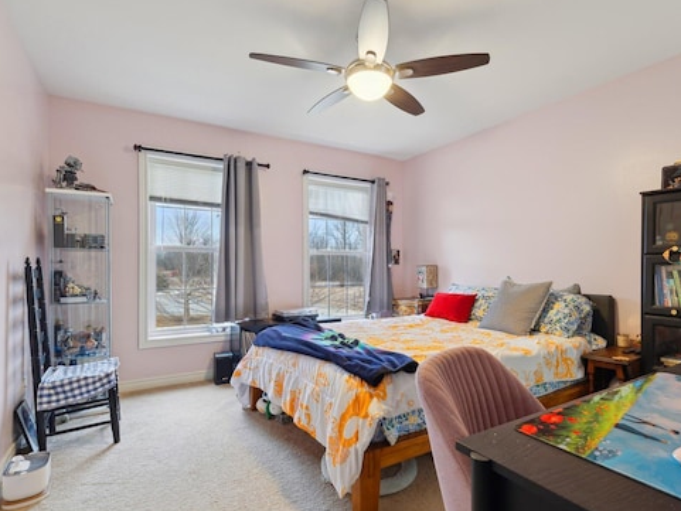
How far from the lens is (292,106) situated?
365 centimetres

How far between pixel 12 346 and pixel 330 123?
3065mm

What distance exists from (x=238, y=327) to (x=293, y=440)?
1726 mm

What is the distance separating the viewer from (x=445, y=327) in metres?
3.30

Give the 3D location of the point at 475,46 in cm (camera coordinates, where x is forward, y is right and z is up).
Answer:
(255, 92, 142)

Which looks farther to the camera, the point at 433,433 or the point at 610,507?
the point at 433,433

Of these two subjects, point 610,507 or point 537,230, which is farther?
point 537,230

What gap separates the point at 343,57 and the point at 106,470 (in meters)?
3.05

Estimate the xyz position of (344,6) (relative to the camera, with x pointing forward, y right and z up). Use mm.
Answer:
(2248, 38, 1427)

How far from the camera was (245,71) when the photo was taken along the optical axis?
10.0ft

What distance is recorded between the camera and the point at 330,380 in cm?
207

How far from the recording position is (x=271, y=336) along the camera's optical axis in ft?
9.44

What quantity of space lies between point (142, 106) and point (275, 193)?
4.74 ft

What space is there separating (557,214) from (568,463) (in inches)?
124

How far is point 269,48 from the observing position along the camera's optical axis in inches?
108

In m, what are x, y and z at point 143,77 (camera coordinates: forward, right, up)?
(3.23, -1.51, 1.39)

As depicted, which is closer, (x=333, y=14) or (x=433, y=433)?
(x=433, y=433)

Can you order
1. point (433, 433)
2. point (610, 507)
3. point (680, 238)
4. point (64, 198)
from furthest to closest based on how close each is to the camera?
point (64, 198) → point (680, 238) → point (433, 433) → point (610, 507)

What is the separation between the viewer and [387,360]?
78.7 inches

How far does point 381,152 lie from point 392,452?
3891 millimetres

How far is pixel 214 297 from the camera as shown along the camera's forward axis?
4129mm

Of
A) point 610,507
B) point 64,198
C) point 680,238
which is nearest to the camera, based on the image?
point 610,507

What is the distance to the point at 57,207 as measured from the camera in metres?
3.27
